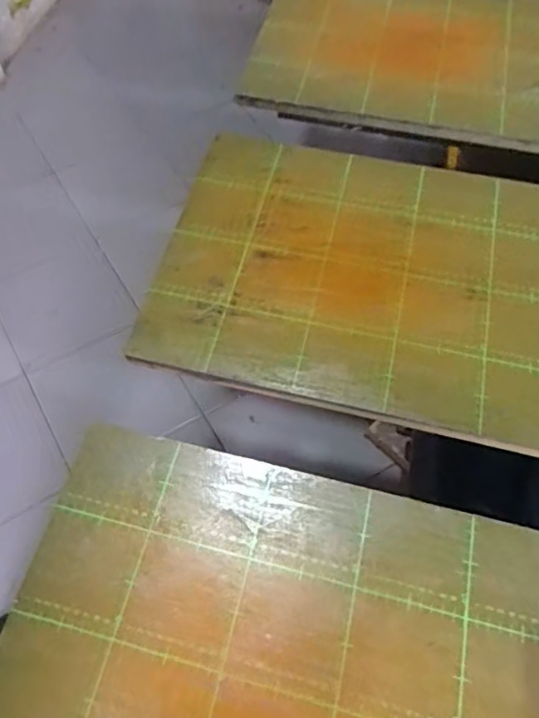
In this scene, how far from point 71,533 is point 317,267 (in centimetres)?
42.5

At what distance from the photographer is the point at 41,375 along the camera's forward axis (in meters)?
1.642

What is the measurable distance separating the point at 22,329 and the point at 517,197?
1499 mm

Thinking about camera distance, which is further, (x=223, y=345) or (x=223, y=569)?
(x=223, y=345)

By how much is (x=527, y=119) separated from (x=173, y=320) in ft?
1.980

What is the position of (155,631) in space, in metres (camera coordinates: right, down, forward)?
(-0.105, 0.248, 0.484)

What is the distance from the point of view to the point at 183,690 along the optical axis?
1.507 feet

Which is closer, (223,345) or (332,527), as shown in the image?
(332,527)

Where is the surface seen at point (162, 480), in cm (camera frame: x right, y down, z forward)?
(-11.2, 12.6, 55.6)

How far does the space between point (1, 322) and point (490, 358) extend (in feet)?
5.212

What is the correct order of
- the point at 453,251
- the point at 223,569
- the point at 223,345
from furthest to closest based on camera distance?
the point at 453,251, the point at 223,345, the point at 223,569

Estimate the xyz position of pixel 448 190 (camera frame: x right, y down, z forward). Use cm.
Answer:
(23.5, -22.3, 77.6)

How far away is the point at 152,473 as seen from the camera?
0.558 metres

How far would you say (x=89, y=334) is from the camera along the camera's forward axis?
1697mm

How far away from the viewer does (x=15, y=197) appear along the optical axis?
6.464ft

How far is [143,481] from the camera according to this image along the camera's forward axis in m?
0.555

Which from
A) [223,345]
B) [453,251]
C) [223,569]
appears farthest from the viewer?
[453,251]

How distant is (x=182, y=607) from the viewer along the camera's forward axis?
497 mm

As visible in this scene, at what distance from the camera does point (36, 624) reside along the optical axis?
48.3 centimetres

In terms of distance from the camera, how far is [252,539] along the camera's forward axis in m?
0.535

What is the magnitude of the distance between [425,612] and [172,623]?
23.1 cm

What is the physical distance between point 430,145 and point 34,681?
842 mm

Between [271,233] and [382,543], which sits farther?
[271,233]
